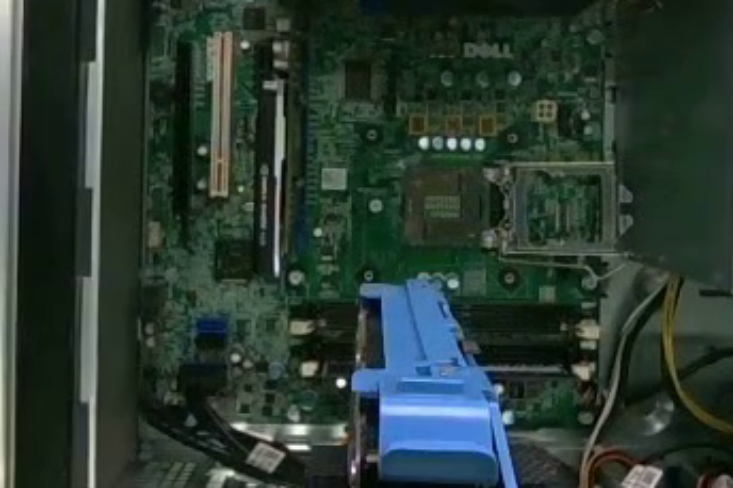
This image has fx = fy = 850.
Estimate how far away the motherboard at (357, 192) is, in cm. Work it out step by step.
Actual size ~ 24.6 cm
Edge pixels: (146, 189), (615, 196)
Size in pixels = sqrt((615 - 146)**2 + (196 - 189)**2) = 469 px
Distance from the camera = focal length * actual size / size in pixels = 850 * 24.6 / 469 = 44.6 cm
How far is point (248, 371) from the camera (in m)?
0.447
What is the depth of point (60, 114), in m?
0.294
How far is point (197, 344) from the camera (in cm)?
44.2
